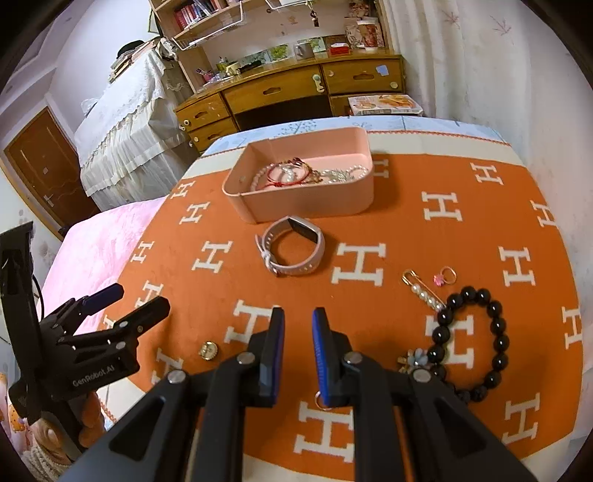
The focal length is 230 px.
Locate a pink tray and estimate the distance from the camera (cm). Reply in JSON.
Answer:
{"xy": [297, 204], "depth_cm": 23.8}

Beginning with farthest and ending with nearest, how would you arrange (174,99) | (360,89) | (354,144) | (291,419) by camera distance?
(174,99), (360,89), (354,144), (291,419)

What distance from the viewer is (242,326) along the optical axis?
201 mm

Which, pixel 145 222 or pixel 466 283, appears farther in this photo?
pixel 145 222

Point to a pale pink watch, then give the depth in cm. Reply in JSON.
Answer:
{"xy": [293, 247], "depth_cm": 23.8}

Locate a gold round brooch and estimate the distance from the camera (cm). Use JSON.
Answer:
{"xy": [208, 349], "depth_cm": 19.3}

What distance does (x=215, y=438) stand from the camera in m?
0.042

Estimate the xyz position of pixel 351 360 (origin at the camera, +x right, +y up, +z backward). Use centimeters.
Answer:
(2.0, -4.0, -7.8)

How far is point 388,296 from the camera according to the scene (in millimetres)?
180

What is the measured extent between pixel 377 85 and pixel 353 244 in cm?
91.3

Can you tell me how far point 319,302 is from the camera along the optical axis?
195mm

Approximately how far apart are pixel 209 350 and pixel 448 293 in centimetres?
22.5

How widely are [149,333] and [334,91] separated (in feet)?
3.437

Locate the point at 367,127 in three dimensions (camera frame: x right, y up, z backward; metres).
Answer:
(0.126, 0.230, -0.349)

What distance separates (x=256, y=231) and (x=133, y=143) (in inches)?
57.30

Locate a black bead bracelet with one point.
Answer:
(471, 334)

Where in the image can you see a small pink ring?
(445, 276)

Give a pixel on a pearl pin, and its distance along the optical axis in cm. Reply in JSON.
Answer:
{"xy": [423, 287], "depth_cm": 17.3}

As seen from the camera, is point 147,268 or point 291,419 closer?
point 291,419

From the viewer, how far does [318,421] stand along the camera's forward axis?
0.451ft

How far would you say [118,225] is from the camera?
2.377 ft

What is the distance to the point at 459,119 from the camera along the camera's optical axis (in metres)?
0.437

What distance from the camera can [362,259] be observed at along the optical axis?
20.6 centimetres
